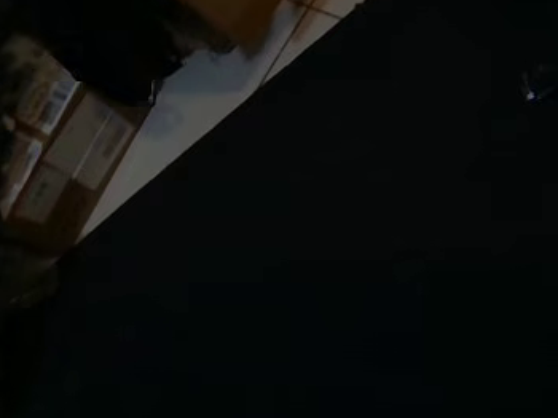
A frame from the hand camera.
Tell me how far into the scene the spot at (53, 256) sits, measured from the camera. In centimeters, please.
81.8 cm

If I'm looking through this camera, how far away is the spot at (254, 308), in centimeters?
70.9 cm

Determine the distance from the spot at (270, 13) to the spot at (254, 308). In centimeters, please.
32.9 cm

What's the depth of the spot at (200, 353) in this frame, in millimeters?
722 mm

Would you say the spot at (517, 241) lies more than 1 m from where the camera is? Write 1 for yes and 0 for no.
0

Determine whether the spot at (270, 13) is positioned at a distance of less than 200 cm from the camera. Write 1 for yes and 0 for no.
1

